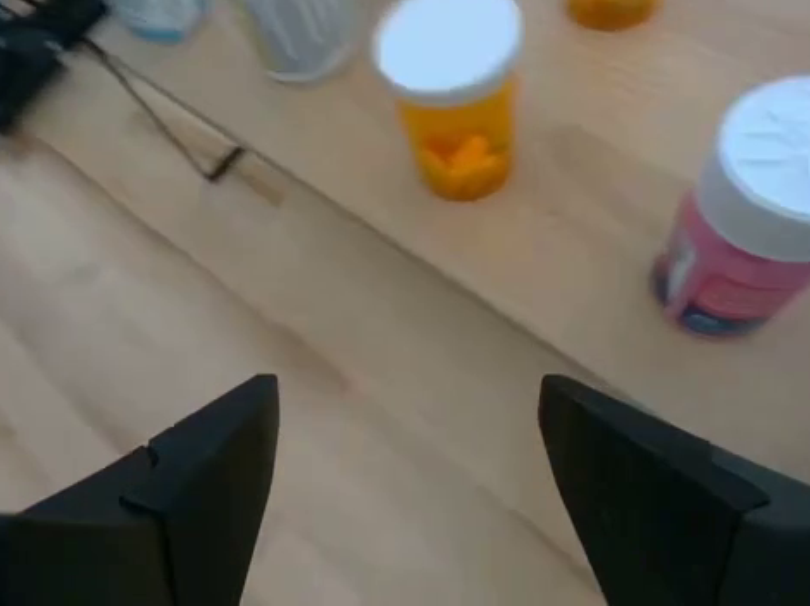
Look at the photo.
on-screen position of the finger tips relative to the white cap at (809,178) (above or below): Below.
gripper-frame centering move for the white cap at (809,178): Right: 8 centimeters, then up: 4 centimeters.
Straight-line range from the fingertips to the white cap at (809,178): 9 centimeters.
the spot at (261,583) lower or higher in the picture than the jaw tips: Lower.
